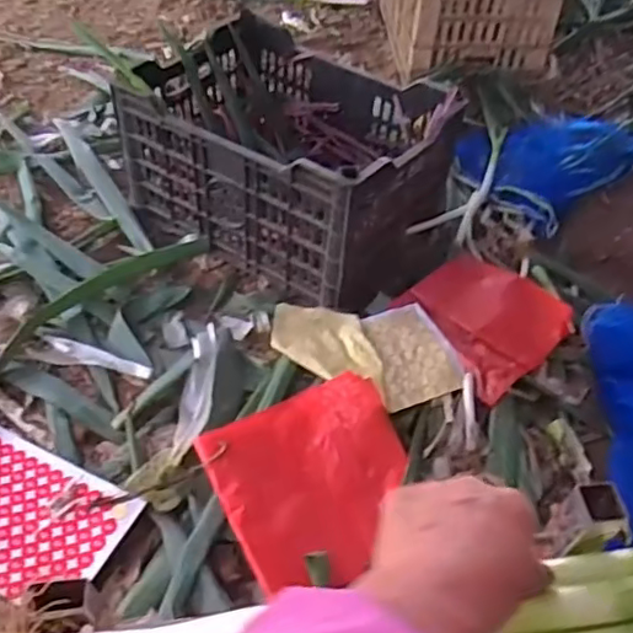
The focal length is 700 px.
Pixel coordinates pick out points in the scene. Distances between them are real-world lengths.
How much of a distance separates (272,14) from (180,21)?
0.25 meters

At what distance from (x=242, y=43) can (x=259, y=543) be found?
85.3 centimetres

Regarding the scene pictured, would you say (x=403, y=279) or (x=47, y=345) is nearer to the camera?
(x=47, y=345)

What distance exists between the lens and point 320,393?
934mm

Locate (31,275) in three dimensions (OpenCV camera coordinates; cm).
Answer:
(-44.8, -6.4, 109.8)

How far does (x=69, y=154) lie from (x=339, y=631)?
3.979 ft

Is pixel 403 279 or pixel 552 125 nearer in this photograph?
pixel 403 279

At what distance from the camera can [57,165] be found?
4.214ft

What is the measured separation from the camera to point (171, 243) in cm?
119.6

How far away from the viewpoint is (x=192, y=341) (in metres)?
1.00

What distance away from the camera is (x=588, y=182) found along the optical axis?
1.34 meters

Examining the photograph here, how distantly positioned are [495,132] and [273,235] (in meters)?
0.61

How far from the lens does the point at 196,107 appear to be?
3.939 ft

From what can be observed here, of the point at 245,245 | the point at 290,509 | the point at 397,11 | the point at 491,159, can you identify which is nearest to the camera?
the point at 290,509

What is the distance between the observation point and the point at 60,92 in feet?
4.98

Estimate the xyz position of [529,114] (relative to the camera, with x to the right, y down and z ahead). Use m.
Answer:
(0.465, -0.441, 1.531)

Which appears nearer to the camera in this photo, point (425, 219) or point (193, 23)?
point (425, 219)

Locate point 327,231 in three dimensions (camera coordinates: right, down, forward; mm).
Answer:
(16, -120, 986)

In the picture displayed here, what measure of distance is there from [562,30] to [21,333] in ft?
5.23

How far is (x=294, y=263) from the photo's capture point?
1064 millimetres

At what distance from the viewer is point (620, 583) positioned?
402 mm

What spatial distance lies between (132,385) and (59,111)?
2.481ft

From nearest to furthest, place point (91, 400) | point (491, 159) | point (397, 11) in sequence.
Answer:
point (91, 400), point (491, 159), point (397, 11)
